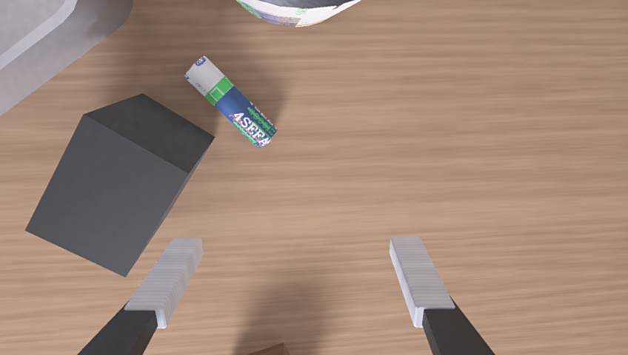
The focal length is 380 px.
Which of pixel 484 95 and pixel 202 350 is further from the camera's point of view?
pixel 202 350

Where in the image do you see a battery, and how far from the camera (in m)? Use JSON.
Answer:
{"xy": [230, 102], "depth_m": 0.182}

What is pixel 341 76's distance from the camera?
196mm

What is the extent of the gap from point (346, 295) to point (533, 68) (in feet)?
0.560

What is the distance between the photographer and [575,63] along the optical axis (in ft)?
0.666

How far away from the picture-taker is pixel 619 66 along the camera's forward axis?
0.673 feet

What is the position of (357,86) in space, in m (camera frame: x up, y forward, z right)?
(0.048, 0.198, 0.023)

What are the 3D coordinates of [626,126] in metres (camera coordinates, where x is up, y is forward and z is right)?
(0.030, 0.218, 0.181)

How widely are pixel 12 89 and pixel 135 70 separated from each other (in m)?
0.051

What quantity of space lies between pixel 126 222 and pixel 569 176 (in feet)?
0.789

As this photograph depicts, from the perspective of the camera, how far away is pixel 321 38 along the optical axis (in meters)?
0.189

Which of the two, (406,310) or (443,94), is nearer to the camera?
(443,94)

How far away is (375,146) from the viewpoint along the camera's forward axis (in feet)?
0.689

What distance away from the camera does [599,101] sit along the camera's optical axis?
211 millimetres

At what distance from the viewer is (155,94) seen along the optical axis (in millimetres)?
192

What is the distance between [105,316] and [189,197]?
9.8 centimetres

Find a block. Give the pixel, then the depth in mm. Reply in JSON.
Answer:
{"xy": [118, 181], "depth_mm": 143}

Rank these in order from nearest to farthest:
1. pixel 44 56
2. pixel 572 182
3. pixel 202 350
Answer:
pixel 44 56
pixel 572 182
pixel 202 350

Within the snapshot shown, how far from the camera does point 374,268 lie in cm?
23.7
